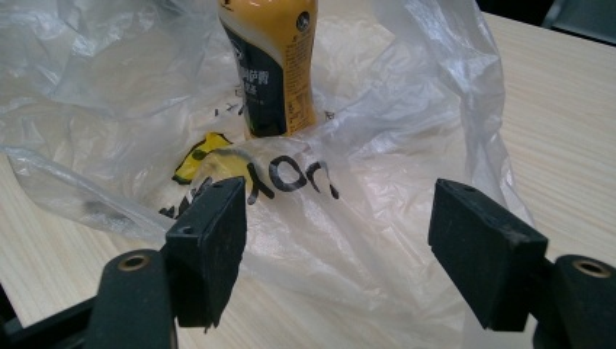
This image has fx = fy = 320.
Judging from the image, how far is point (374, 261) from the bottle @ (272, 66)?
Approx. 13.3 cm
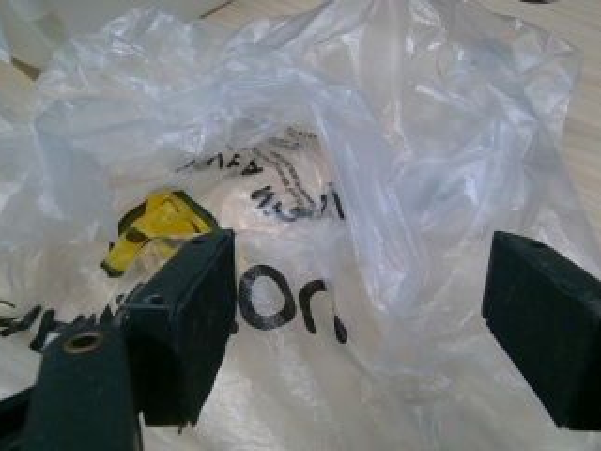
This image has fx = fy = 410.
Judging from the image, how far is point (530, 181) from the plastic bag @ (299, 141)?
Approx. 13.4 cm
